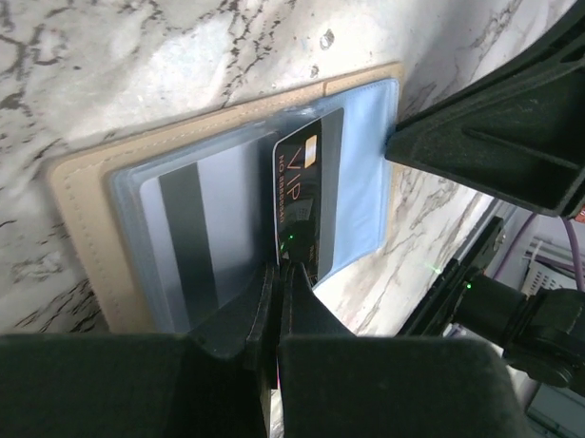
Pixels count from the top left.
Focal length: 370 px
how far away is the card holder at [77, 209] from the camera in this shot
The card holder at [77, 209] lies at roughly 0.100 metres from the camera.
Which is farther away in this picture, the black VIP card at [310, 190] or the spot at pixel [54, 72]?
Of the pair the black VIP card at [310, 190] and the spot at pixel [54, 72], the one farther out is the black VIP card at [310, 190].
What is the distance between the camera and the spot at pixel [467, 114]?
From where the picture was taken, the spot at pixel [467, 114] is about 0.162 metres away.
